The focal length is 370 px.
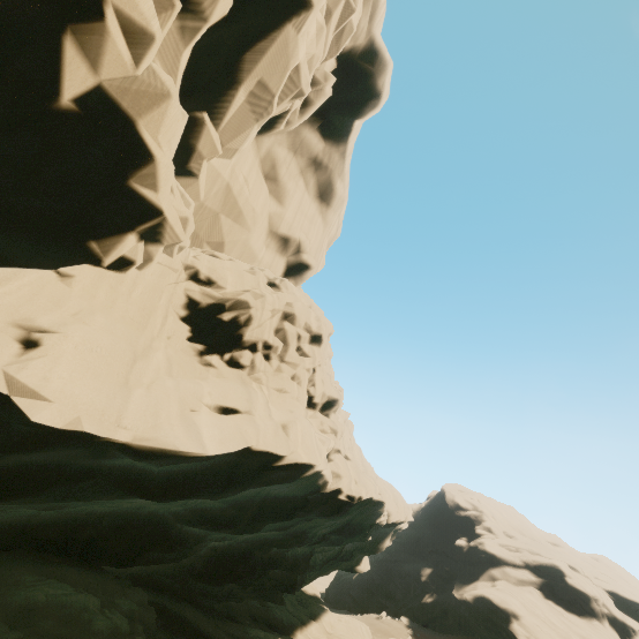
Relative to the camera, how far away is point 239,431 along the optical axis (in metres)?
7.54

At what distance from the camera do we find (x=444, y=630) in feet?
152

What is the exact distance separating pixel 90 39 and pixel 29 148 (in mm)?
2745

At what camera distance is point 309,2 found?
13.0 metres

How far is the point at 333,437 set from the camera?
13531 mm

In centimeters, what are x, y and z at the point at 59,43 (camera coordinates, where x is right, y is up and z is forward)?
(-551, 583, 749)

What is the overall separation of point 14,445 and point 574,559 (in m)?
75.2

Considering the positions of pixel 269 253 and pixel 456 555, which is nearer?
pixel 269 253

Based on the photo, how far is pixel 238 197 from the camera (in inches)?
756

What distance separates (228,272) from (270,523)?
981 cm

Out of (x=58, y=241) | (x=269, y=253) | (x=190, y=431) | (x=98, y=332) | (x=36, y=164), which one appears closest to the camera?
(x=190, y=431)

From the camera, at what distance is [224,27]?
1212cm

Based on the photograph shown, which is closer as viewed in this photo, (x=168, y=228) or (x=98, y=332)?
(x=98, y=332)

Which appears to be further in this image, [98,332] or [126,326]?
[126,326]

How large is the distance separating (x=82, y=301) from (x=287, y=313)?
23.4 feet

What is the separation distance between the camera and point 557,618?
41.4 metres

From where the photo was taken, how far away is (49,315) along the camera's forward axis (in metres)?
6.92

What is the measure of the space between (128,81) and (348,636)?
30052 mm

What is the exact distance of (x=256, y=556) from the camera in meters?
17.5

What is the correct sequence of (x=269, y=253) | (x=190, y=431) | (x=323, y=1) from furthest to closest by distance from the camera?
(x=269, y=253)
(x=323, y=1)
(x=190, y=431)

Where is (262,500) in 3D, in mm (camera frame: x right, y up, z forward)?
(-1988, -6137, 12467)

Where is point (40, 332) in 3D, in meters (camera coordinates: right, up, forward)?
(-4.89, -0.23, 6.21)

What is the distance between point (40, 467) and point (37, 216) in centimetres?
642
